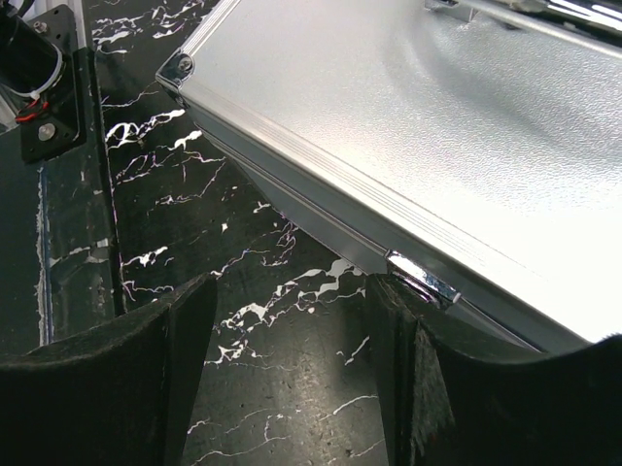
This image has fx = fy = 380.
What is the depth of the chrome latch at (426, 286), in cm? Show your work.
True size ≈ 2.5 cm
Endpoints: (386, 260), (453, 303)
Apparent size = √((453 - 386)² + (303 - 260)²) = 80 px
Distance = focal length × true size / apparent size = 380 × 2.5 / 80 = 11.9 cm
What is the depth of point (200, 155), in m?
0.333
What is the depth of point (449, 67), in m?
0.121
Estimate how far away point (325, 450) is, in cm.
24.2
